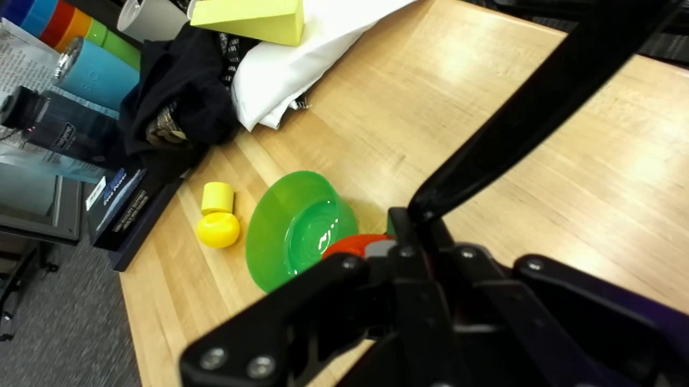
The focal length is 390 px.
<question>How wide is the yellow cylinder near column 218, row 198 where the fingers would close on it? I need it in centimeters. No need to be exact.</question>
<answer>My estimate is 4 cm.</answer>
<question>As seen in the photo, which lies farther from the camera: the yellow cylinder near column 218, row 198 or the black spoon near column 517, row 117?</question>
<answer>I think the yellow cylinder.</answer>
